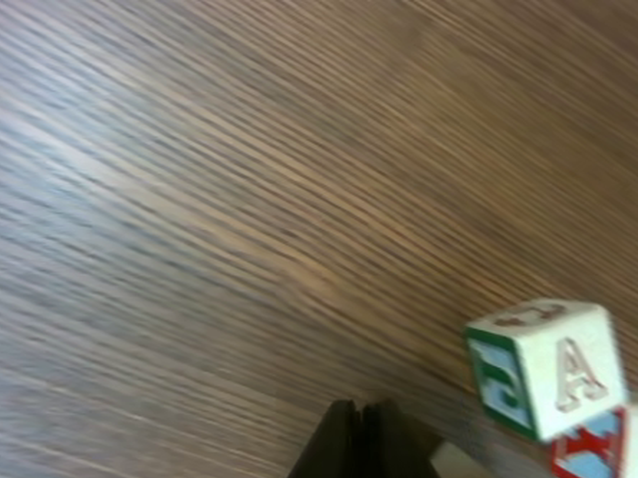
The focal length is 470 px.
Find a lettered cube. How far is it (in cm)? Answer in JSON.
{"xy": [548, 372], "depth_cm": 12.2}
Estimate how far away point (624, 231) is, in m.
0.169
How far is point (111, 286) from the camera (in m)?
0.120
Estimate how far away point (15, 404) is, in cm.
11.4
